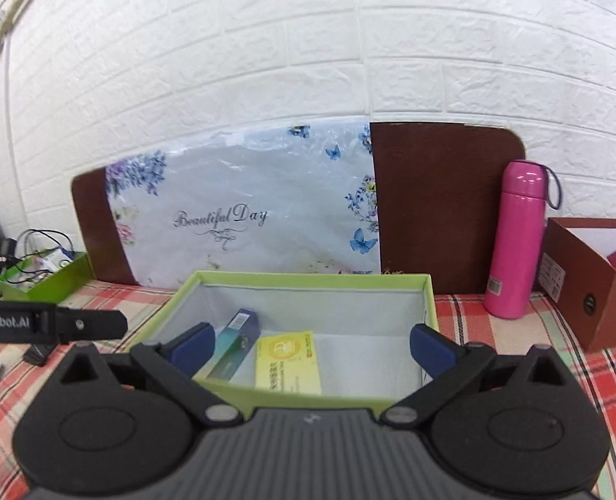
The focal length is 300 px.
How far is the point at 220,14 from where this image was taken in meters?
0.348

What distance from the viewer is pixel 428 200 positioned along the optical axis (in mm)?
378

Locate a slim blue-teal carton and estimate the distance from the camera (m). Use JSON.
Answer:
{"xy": [233, 348], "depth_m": 0.322}

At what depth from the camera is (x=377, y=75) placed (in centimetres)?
34.9

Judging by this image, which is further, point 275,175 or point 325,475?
point 275,175

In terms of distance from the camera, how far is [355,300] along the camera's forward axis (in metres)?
0.334

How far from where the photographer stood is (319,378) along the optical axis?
0.940ft

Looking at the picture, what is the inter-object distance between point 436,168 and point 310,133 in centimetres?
17.1

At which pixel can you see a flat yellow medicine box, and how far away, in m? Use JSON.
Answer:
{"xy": [289, 360], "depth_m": 0.313}

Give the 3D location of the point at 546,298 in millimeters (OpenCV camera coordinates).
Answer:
(349, 71, 344)

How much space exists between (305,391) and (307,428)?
24.4 cm

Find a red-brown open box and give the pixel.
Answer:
(594, 280)

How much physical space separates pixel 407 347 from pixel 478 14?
1.477ft

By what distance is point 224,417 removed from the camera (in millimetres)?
55

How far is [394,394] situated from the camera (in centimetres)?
27.5

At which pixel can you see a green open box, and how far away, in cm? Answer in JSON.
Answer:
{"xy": [306, 277], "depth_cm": 33.7}

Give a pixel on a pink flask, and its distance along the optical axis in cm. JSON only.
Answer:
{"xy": [516, 239], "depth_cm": 30.7}

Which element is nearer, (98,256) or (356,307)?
(356,307)

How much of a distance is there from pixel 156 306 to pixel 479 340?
0.495 meters

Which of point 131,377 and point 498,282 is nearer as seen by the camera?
point 131,377

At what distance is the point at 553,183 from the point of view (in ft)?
1.110

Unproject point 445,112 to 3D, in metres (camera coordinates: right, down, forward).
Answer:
(0.182, -0.182, 0.347)
